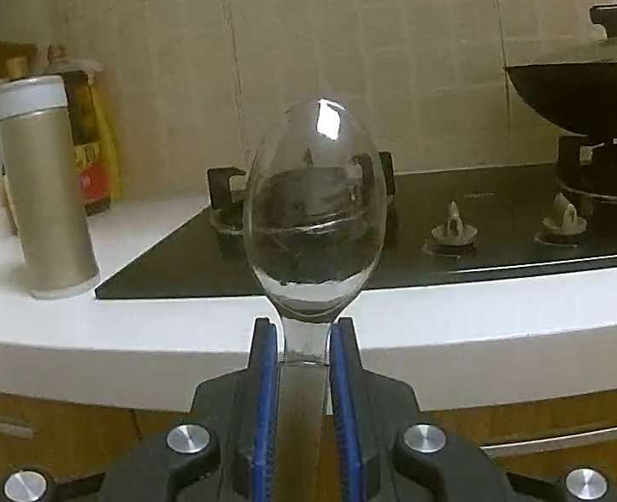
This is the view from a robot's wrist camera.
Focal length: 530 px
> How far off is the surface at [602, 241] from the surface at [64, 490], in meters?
Around 0.436 m, point to point.
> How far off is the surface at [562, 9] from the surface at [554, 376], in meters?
Around 0.697 m, point to point.
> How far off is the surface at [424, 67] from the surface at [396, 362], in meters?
Around 0.628 m, point to point.
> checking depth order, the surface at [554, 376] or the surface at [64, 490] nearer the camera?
The surface at [64, 490].
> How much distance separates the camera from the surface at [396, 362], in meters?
Looks like 0.311 m.
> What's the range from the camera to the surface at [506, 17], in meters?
Looks like 0.756 m.
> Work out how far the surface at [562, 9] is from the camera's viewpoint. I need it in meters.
Somewhere near 0.733 m.
